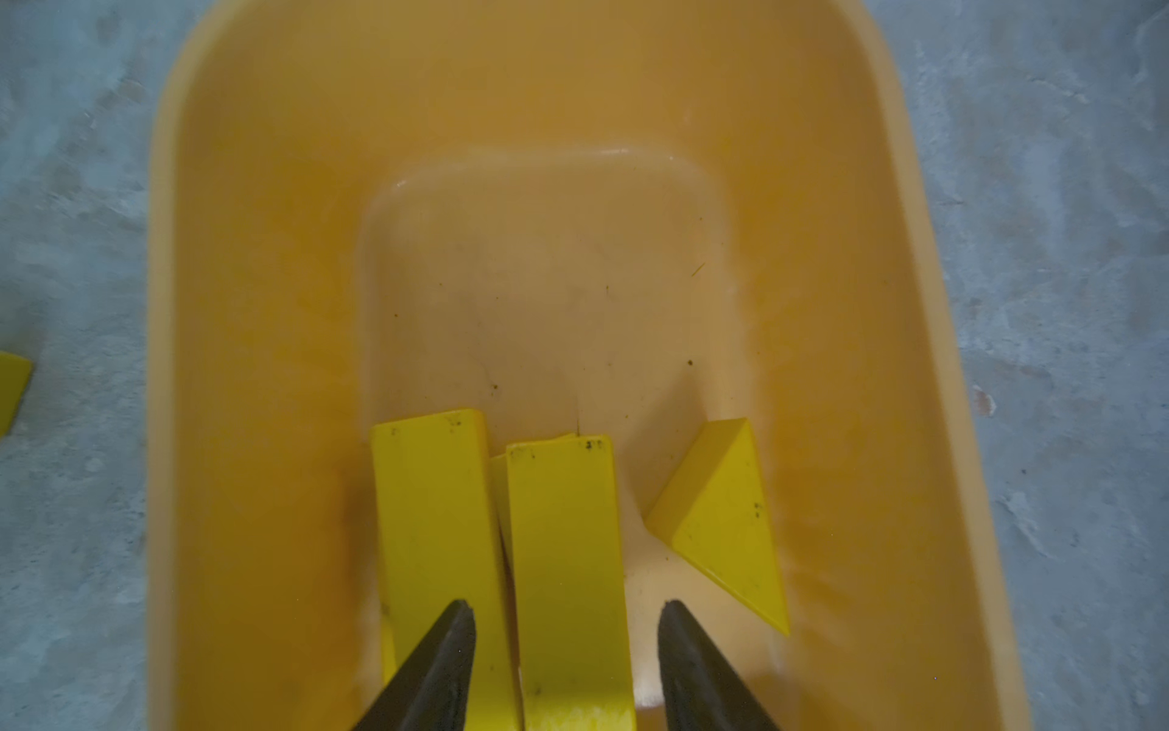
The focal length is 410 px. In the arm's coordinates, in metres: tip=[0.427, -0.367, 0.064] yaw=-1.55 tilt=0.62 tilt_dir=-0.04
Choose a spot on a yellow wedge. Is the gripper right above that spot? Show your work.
Yellow wedge: pixel (720, 531)
Spot straight below the gripper: (568, 607)
Gap right in the picture ≈ 0.043 m
Gap up in the picture ≈ 0.014 m
Picture right, in the arm's axes = (cos(yaw), sin(yaw)) = (cos(-1.55), sin(-1.55)) = (0.021, -1.000)
Picture up, in the arm's axes = (-sin(yaw), cos(yaw)) = (1.000, 0.021)
Move = gap right × picture right + gap up × picture up = 0.043 × (0.021, -1.000) + 0.014 × (1.000, 0.021) = (0.015, -0.043) m
Goal = tip + move = (0.427, -0.367) + (0.015, -0.043) = (0.442, -0.410) m
Length of the move = √(0.015² + (-0.043)²) = 0.046 m
Lined up (within 0.02 m)? 0.046 ≥ 0.02, so no
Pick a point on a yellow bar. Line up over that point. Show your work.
Yellow bar: pixel (564, 536)
Spot straight below the gripper: (568, 607)
Gap right in the picture ≈ -0.001 m
Gap up in the picture ≈ 0.016 m
Picture right, in the arm's axes = (cos(yaw), sin(yaw)) = (cos(-1.55), sin(-1.55)) = (0.021, -1.000)
Picture up, in the arm's axes = (-sin(yaw), cos(yaw)) = (1.000, 0.021)
Move = gap right × picture right + gap up × picture up = -0.001 × (0.021, -1.000) + 0.016 × (1.000, 0.021) = (0.016, 0.001) m
Goal = tip + move = (0.427, -0.367) + (0.016, 0.001) = (0.443, -0.366) m
Length of the move = √(0.016² + 0.001²) = 0.016 m
Already lined up (within 0.02 m)? 0.016 < 0.02, so yes
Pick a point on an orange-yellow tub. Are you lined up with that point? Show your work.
Orange-yellow tub: pixel (190, 317)
Spot straight below the gripper: (568, 607)
Gap right in the picture ≈ -0.080 m
Gap up in the picture ≈ 0.062 m
Picture right, in the arm's axes = (cos(yaw), sin(yaw)) = (cos(-1.55), sin(-1.55)) = (0.021, -1.000)
Picture up, in the arm's axes = (-sin(yaw), cos(yaw)) = (1.000, 0.021)
Move = gap right × picture right + gap up × picture up = -0.080 × (0.021, -1.000) + 0.062 × (1.000, 0.021) = (0.060, 0.081) m
Goal = tip + move = (0.427, -0.367) + (0.060, 0.081) = (0.487, -0.286) m
Length of the move = √(0.060² + 0.081²) = 0.101 m
Lined up (within 0.02 m)? 0.101 ≥ 0.02, so no
